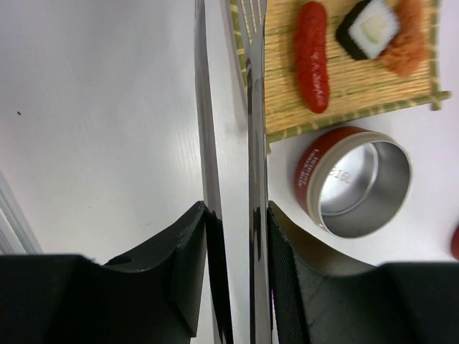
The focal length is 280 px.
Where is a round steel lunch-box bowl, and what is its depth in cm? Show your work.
Location: (353, 175)
Edges: (314, 141), (391, 218)
Size in the image = √((391 − 314)² + (218 − 141)²) = 109 px
Physical size ≈ 12.1 cm
Depth = focal length × physical size / size in the image = 280 × 12.1 / 109 = 31.1 cm
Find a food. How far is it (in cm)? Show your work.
Location: (310, 35)
Edges: (295, 58), (326, 56)
Size in the image = √((326 − 295)² + (58 − 56)²) = 31 px
Physical size ≈ 2.6 cm
Depth = focal length × physical size / size in the image = 280 × 2.6 / 31 = 23.5 cm
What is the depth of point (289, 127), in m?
0.272
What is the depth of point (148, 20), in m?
0.223
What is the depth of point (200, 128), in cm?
26.6
